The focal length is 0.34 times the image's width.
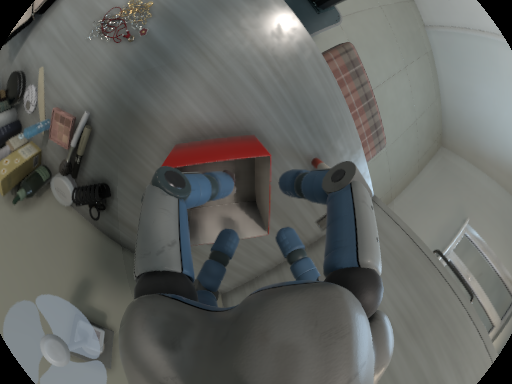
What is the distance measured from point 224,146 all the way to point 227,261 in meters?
0.149

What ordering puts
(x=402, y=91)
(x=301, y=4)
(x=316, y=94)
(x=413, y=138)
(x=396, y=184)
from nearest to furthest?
(x=316, y=94)
(x=301, y=4)
(x=402, y=91)
(x=413, y=138)
(x=396, y=184)

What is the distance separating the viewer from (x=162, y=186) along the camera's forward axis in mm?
72

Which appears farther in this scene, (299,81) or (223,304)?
(223,304)

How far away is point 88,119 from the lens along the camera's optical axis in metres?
0.187

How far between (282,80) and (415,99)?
75.92 inches

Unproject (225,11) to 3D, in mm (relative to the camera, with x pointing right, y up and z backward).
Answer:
(-45, 265, -159)

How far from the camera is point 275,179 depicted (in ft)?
1.096

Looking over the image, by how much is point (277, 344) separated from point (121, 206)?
387 millimetres

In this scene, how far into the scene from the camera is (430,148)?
1.488 meters

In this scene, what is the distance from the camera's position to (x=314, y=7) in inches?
18.32

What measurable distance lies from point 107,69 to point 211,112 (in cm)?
20.0

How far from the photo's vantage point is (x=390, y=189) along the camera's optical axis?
1647mm

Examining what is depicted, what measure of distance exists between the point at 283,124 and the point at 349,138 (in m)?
0.152

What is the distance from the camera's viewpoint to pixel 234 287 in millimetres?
526

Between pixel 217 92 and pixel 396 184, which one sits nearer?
pixel 217 92

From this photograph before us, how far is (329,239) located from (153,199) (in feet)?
0.238

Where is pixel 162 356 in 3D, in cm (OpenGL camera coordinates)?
(-2.1, -3.7, -2.3)

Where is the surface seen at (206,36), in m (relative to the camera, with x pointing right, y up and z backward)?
(-0.072, 0.225, -0.178)

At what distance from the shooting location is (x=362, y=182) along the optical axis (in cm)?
7.4

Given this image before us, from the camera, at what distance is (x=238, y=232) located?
0.273 m

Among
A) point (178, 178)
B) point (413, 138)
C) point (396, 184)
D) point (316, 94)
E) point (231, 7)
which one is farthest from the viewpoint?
point (396, 184)

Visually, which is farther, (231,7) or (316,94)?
(316,94)
